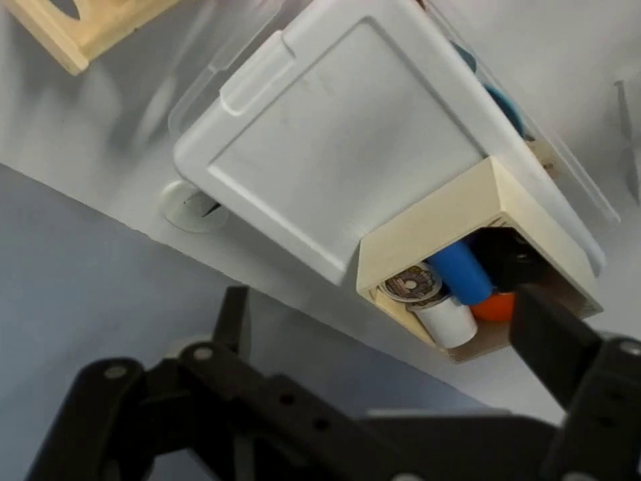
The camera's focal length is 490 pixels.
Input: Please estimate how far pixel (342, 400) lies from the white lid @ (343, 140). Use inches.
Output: Taking depth into account, pixel (342, 400) and the white lid @ (343, 140) are 15.7 in apart.
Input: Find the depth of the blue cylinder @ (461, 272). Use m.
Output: Looking through the camera, the blue cylinder @ (461, 272) is about 0.363 m away.
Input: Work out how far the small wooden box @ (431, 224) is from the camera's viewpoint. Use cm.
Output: From the viewpoint of this photo, the small wooden box @ (431, 224) is 36.4 cm away.
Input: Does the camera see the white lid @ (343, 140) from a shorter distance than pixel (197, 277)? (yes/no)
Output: yes
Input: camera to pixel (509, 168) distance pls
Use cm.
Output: The z-distance from the camera to pixel (509, 168) is 36.1 cm.
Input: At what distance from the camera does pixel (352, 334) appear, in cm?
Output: Pixel (352, 334) is at a depth of 70.4 cm.
